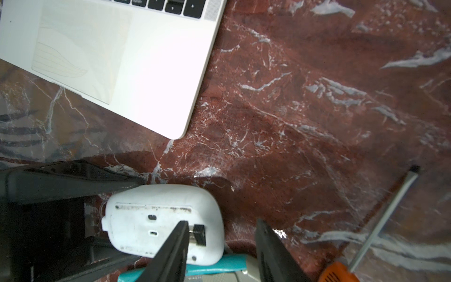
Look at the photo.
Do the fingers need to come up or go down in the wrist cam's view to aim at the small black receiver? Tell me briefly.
Down, as the camera sees it.

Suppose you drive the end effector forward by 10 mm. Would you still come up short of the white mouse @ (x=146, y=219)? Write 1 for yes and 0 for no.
1

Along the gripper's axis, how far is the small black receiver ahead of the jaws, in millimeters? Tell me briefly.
Roughly 7 mm ahead of the tips.

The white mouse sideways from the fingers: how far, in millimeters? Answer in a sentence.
It comes to 60 mm to the left.

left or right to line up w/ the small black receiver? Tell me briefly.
Left!

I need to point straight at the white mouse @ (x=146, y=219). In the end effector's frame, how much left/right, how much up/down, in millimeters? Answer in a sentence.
Go 60 mm to the left and 21 mm down.

